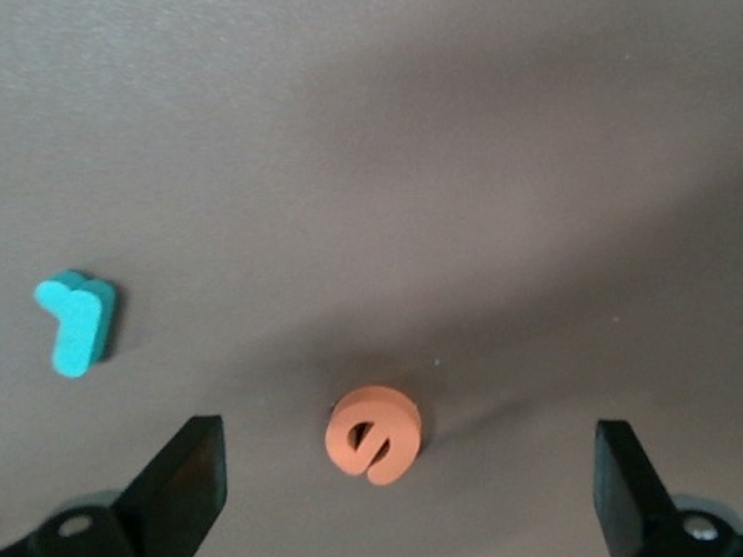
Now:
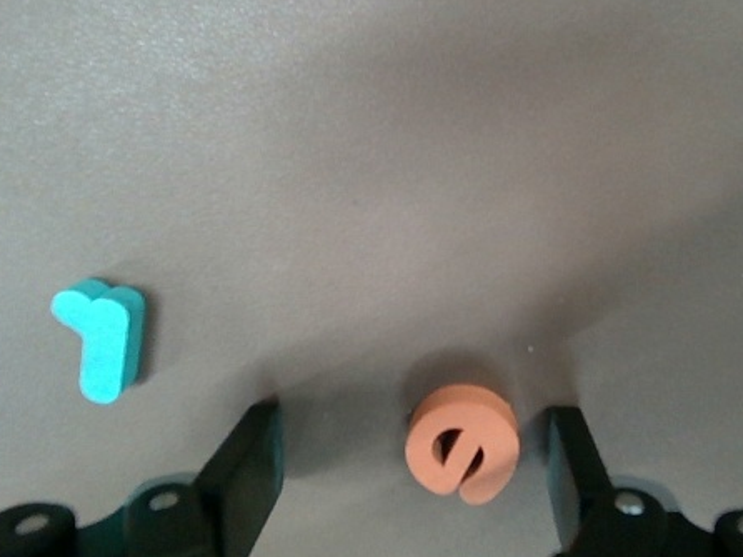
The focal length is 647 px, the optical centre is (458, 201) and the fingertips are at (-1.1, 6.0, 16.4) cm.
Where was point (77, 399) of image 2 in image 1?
[48, 371]
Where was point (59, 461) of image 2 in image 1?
[25, 422]
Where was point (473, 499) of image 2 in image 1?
[378, 480]
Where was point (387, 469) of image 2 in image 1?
[308, 449]
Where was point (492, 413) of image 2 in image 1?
[401, 412]
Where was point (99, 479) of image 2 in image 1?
[60, 440]
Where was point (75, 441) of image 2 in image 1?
[42, 406]
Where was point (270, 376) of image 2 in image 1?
[220, 364]
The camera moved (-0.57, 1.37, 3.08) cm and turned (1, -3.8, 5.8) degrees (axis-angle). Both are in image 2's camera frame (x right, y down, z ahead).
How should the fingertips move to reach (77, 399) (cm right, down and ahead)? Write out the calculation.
Match in image 1: (48, 371)
Lens distortion: small
With the camera's turn undone = (48, 371) rotated by (-1, 3.8, -5.8) degrees = (123, 414)
Disparity in x = 123 - 77 = 46 px
Pixels from centre = 123 - 458 = -335 px
Depth = (focal length * move right - pixels from centre * move ahead) / disparity = (647 * (-0.57) - (-335) * 3.08) / 46 = (-368.79 - (-1031.8)) / 46 = 663.01 / 46 = 14.4 cm
Right of the camera ~ -8.6 cm
Down from the camera ~ 4.5 cm
From the fingertips = (right, down, depth) - fingertips = (-8.6, 4.5, 14.4) - (-1.1, 6.0, 16.4) = (-7.5, -1.5, -2.0) cm
Would the fingertips close on that exact spot? no
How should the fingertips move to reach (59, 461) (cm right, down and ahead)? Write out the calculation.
Match in image 1: (25, 422)
Lens distortion: small
With the camera's turn undone = (25, 422) rotated by (-1, 3.8, -5.8) degrees = (106, 465)
Disparity in x = 106 - 59 = 47 px
Pixels from centre = 106 - 458 = -352 px
Depth = (focal length * move right - pixels from centre * move ahead) / disparity = (647 * (-0.57) - (-352) * 3.08) / 47 = (-368.79 - (-1084.16)) / 47 = 715.37 / 47 = 15.2 cm
Right of the camera ~ -9.6 cm
Down from the camera ~ 6.1 cm
From the fingertips = (right, down, depth) - fingertips = (-9.6, 6.1, 15.2) - (-1.1, 6.0, 16.4) = (-8.5, 0.1, -1.2) cm
Would the fingertips close on that exact spot? no
